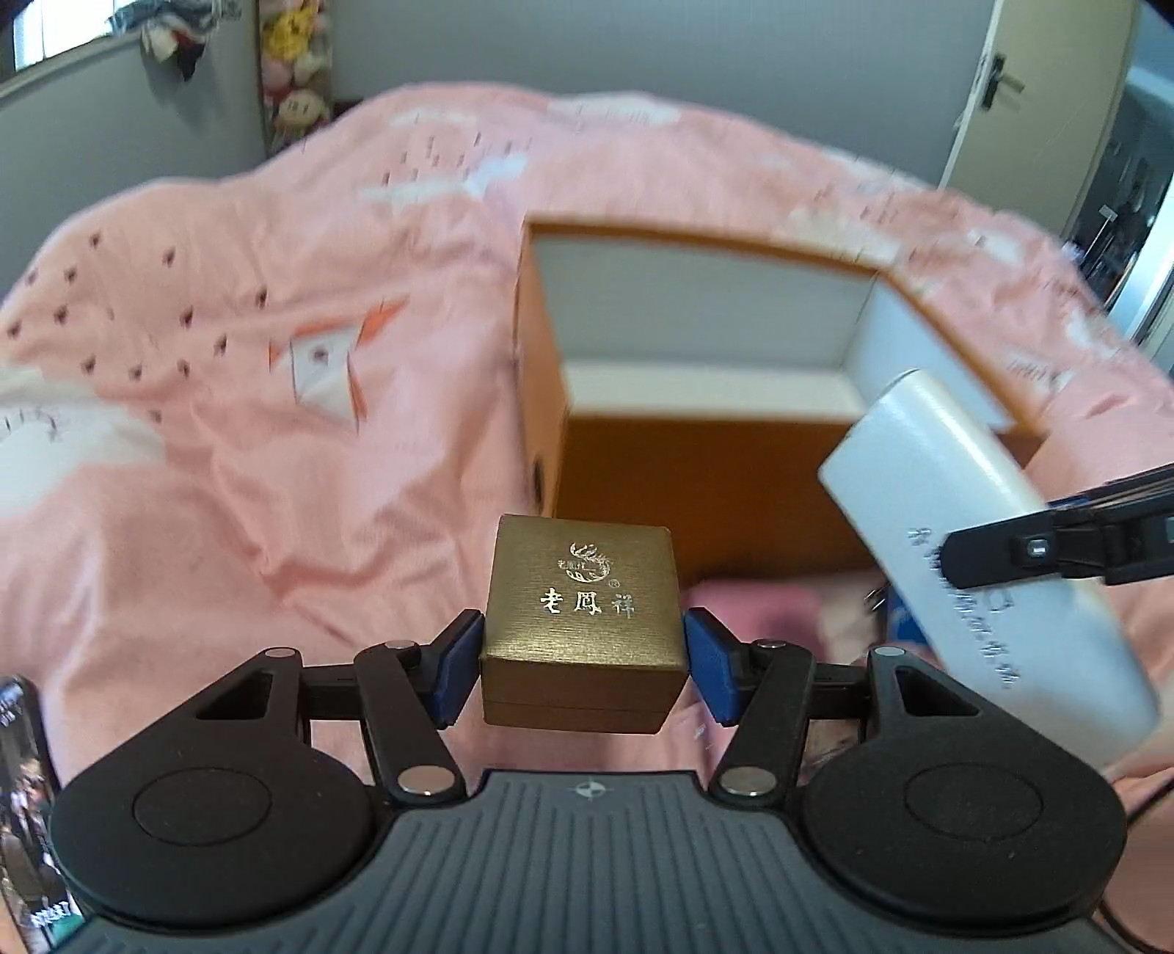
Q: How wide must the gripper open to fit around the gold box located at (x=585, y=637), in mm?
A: 50 mm
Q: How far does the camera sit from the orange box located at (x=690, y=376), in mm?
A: 424 mm
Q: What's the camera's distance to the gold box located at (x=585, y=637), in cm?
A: 13.3 cm
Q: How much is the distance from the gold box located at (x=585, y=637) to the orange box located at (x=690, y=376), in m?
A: 0.328 m
